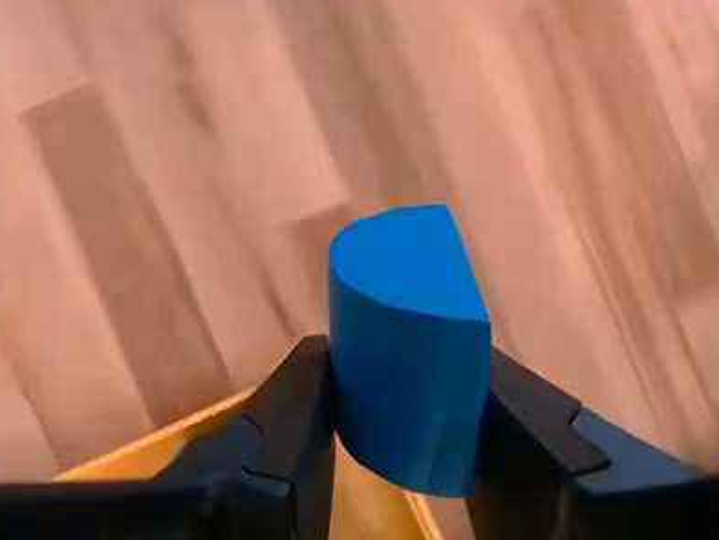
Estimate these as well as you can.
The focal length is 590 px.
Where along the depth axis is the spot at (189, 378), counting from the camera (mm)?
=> I'd estimate 296 mm.
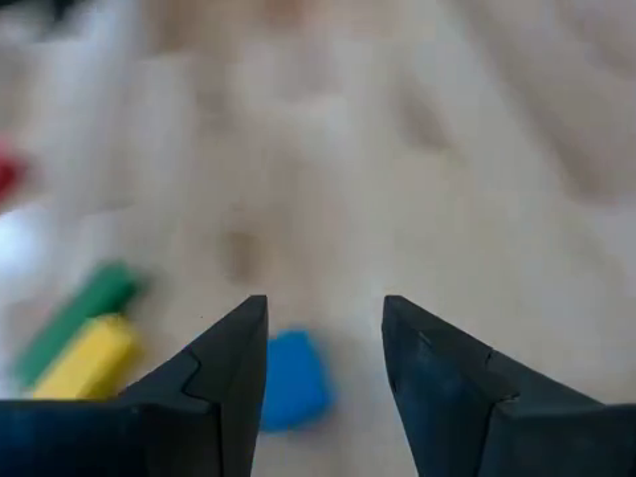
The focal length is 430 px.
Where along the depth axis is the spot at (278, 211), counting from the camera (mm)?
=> I'd estimate 229 mm.
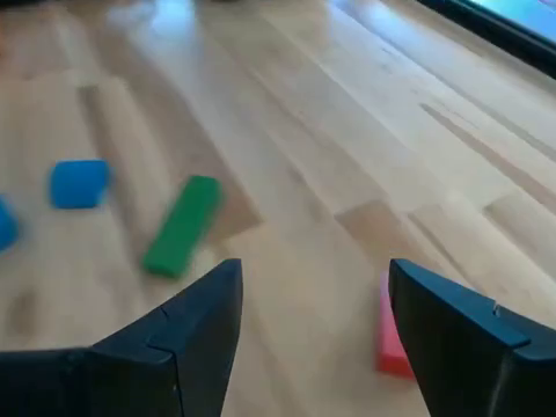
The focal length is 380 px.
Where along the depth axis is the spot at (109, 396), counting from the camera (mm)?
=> I'd estimate 41 mm.
